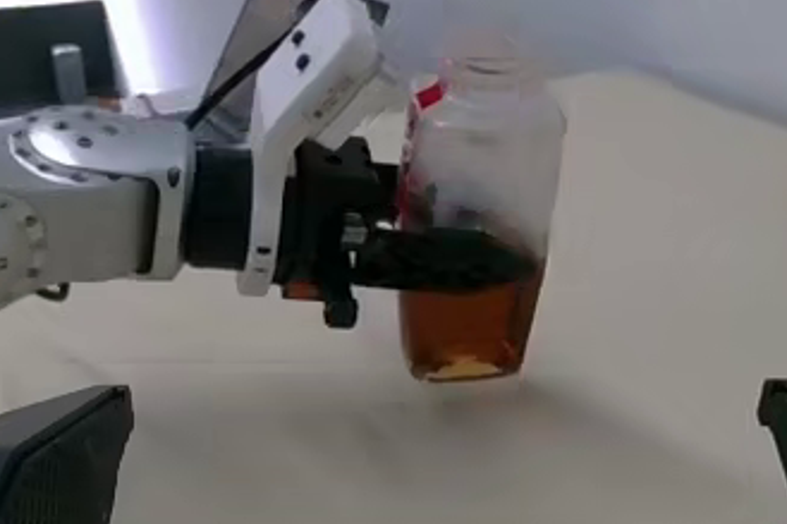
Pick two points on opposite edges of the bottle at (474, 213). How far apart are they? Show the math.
Real size ≈ 14.7 cm
Opposite edges: (448, 378), (503, 41)
Size in pixels = √((503 − 448)² + (378 − 41)²) = 341 px
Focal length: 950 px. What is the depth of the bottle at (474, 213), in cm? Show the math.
Depth = focal length × real size ÷ size in pixels = 950 × 14.7 ÷ 341 = 41.0 cm
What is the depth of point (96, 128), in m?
0.349
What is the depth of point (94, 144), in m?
0.342
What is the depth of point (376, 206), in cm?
38.0
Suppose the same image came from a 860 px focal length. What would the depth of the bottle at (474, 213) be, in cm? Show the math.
Depth = focal length × real size ÷ size in pixels = 860 × 14.7 ÷ 341 = 37.1 cm
